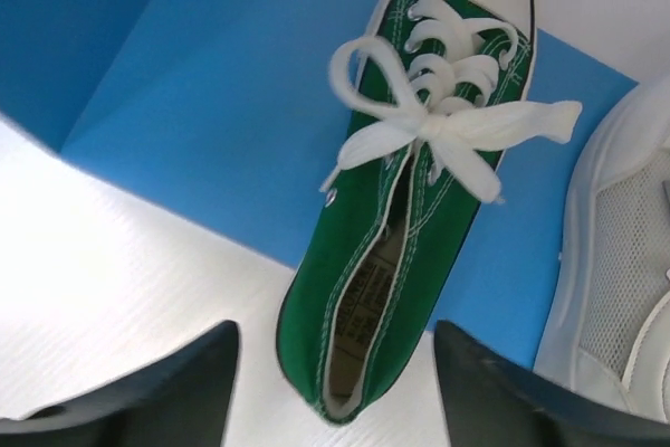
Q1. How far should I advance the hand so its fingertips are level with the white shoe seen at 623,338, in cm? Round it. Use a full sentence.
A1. The forward offset of the white shoe seen at 623,338 from the gripper's fingertips along the gripper's axis is 2 cm.

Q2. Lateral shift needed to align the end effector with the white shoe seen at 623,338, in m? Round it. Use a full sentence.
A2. For the fingers to line up with the white shoe seen at 623,338, the hand should shift 0.13 m right.

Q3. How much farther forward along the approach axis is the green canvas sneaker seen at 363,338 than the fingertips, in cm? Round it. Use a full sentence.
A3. Only counting the approach direction, the green canvas sneaker seen at 363,338 is forward of the fingertip plane by 1 cm.

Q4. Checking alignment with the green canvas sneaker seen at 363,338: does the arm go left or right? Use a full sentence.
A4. For alignment with the green canvas sneaker seen at 363,338, the direction of travel is right.

